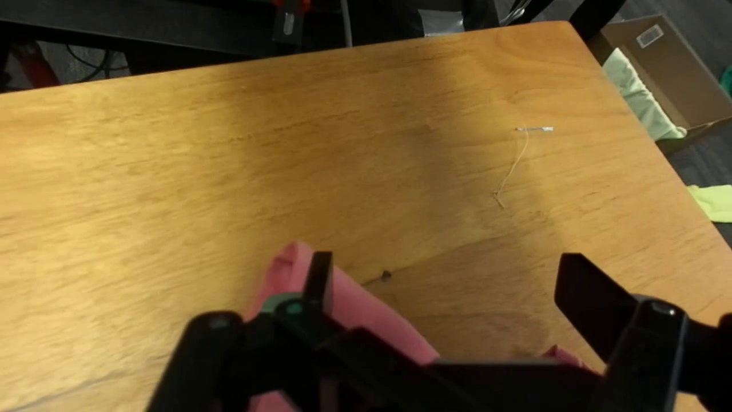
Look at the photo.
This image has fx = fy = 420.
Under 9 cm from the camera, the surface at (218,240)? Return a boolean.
false
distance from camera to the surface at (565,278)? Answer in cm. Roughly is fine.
15 cm
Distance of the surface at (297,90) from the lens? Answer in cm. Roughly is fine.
24 cm
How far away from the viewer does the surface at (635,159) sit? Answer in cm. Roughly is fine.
28 cm
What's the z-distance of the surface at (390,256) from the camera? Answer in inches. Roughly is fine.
8 in
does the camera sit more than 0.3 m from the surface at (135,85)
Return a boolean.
false
